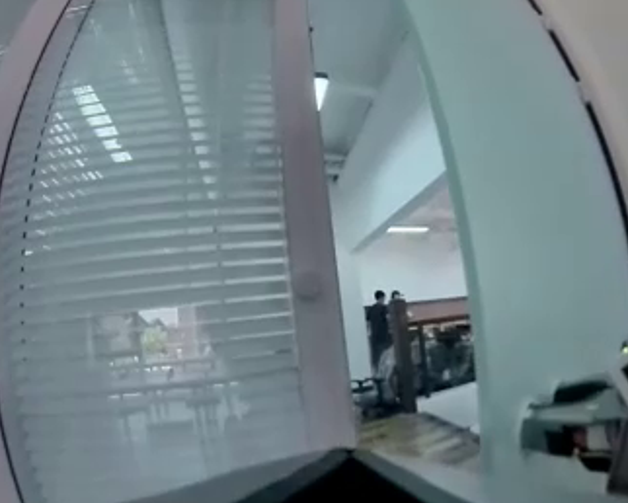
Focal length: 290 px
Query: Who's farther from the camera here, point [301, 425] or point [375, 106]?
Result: Point [375, 106].
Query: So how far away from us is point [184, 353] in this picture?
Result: Approximately 27.8 centimetres.
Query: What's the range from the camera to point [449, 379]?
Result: Approximately 323.8 centimetres.
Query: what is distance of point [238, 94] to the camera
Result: Approximately 36.8 centimetres.
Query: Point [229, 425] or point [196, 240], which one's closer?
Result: Point [229, 425].
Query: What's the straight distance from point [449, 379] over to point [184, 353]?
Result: Approximately 380.0 centimetres.
